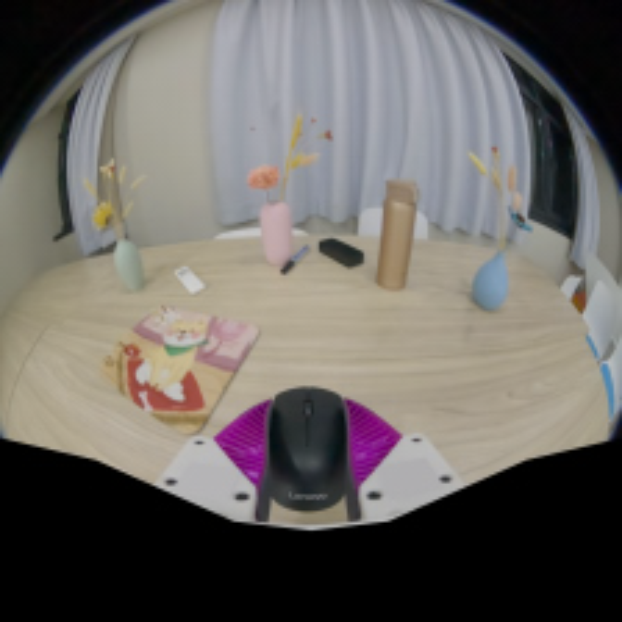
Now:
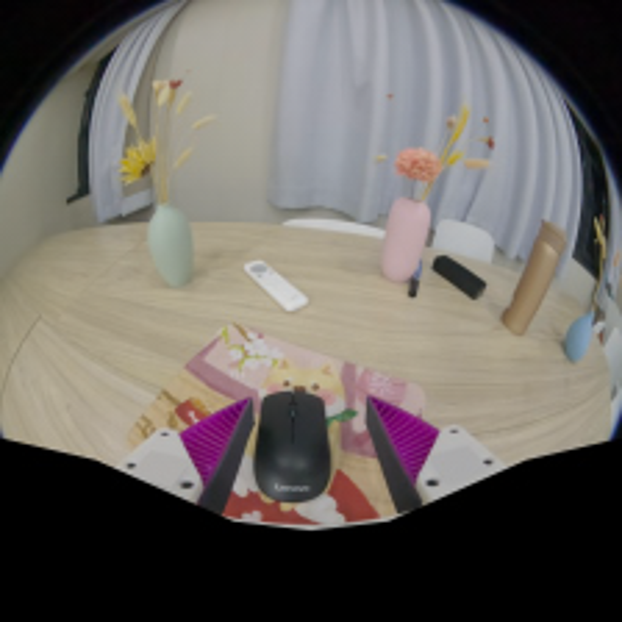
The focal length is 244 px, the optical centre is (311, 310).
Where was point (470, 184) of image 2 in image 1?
[392, 170]
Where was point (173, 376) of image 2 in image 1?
[126, 335]
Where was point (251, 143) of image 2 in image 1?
[195, 173]
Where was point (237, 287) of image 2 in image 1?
[168, 285]
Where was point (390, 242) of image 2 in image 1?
[263, 237]
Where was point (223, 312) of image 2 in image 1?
[157, 300]
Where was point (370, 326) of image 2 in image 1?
[241, 296]
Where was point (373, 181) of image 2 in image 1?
[293, 189]
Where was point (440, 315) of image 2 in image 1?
[304, 282]
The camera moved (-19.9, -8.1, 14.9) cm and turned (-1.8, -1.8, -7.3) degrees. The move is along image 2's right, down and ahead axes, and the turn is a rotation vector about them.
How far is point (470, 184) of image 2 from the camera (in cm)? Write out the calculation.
Same point in image 1: (392, 170)
Lens distortion: too large to triangulate
Depth ≈ 76.2 cm
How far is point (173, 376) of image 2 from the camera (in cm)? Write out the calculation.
Same point in image 1: (126, 335)
Lens distortion: too large to triangulate
Depth ≈ 23.2 cm
